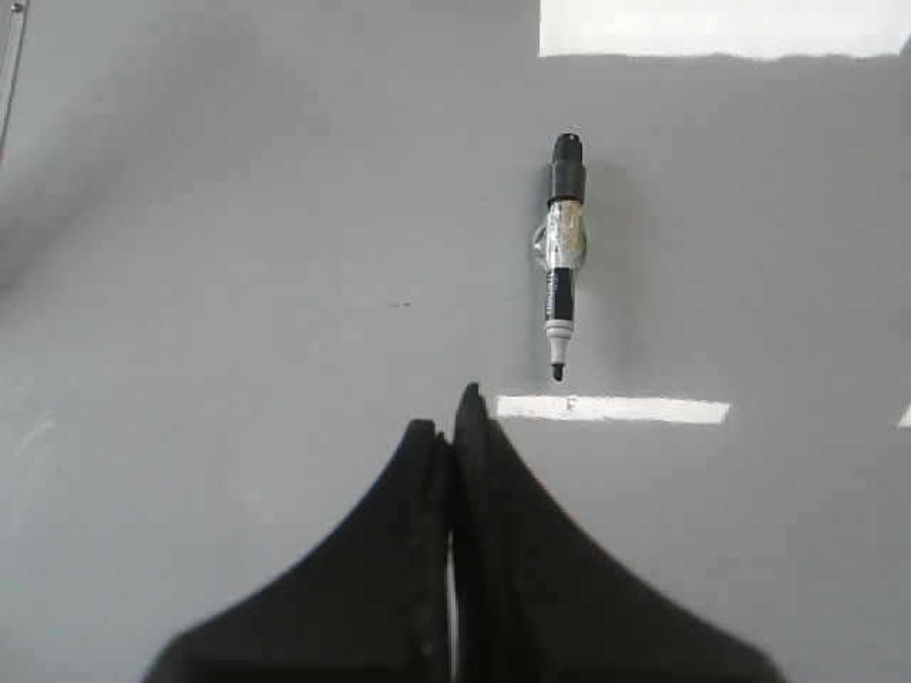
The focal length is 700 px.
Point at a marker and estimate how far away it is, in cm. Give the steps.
Pixel: (561, 235)
Edges: (560, 135), (560, 380)
Span in pixels = 380 − 135 = 245 px
Real span ≈ 13.7 cm
Distance from the camera = focal length × real span / span in pixels = 700 × 13.7 / 245 = 39.1 cm
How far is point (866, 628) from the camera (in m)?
0.350
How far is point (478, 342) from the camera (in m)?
0.379
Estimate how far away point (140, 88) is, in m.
0.409
